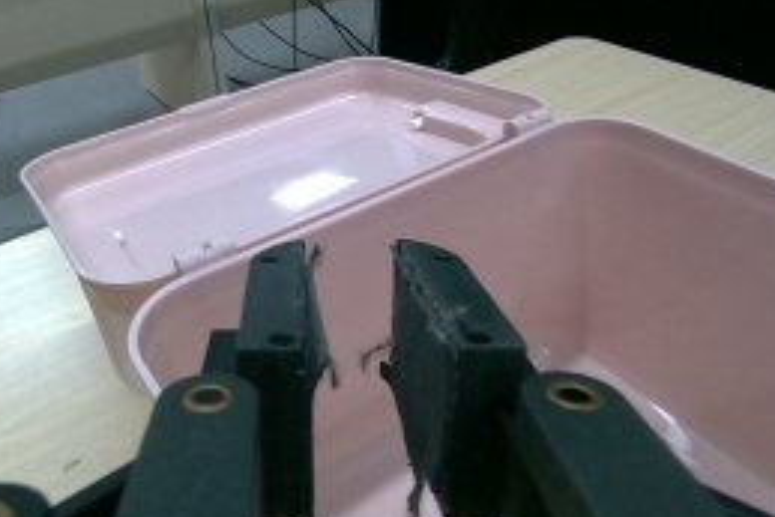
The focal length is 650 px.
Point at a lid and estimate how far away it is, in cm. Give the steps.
Position in the image: (178, 189)
Edges: (55, 233), (495, 86)
Size in the image = sqrt((495 - 55)**2 + (233 - 86)**2) = 464 px
Real size ~ 22.2 cm
Depth = focal length * real size / size in the image = 650 * 22.2 / 464 = 31.1 cm
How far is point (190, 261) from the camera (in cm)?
20.3
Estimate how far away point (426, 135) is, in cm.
33.6
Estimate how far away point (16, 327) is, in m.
0.376
